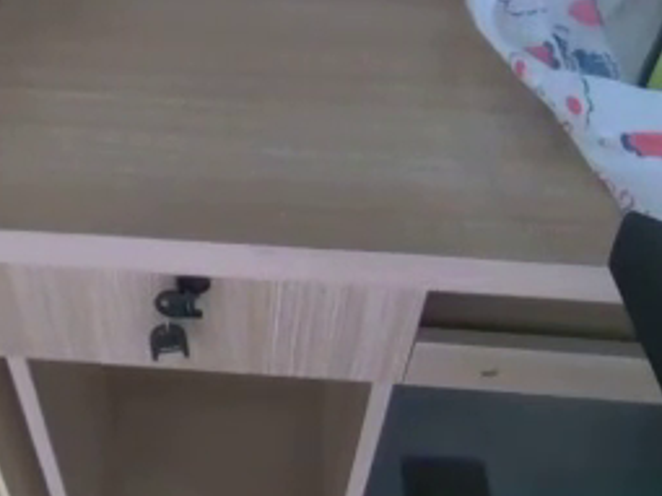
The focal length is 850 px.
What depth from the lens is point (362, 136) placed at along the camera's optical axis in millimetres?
548

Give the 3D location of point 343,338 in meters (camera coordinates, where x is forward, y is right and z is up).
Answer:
(0.556, 0.006, -0.060)

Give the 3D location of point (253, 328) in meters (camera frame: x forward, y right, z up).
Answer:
(0.541, -0.051, -0.052)

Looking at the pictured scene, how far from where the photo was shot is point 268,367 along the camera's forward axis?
0.574 meters

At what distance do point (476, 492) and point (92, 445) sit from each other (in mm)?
532

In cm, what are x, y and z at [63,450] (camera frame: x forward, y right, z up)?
(71.5, -23.6, -17.9)

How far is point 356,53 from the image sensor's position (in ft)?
1.990

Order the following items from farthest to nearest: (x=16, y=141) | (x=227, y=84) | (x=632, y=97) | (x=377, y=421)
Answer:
(x=377, y=421) > (x=227, y=84) > (x=16, y=141) > (x=632, y=97)

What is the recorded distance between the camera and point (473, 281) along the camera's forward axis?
1.624 feet

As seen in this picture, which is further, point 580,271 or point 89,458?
point 89,458

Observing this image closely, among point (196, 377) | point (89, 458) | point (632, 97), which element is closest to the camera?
point (632, 97)

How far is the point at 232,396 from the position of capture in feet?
3.443

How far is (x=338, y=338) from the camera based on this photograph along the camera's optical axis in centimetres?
55.6

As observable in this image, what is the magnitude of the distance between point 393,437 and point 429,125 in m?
0.687

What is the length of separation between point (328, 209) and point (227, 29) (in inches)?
7.37

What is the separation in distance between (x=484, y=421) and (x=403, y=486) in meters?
0.153

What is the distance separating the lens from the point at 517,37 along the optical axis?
55.8 cm

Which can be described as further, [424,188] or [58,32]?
[58,32]

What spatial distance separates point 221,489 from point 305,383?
0.178m

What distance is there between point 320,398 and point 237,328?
1.786 ft

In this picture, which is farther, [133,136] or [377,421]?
[377,421]

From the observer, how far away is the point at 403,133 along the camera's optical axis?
0.554 metres

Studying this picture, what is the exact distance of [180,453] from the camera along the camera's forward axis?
3.249 ft
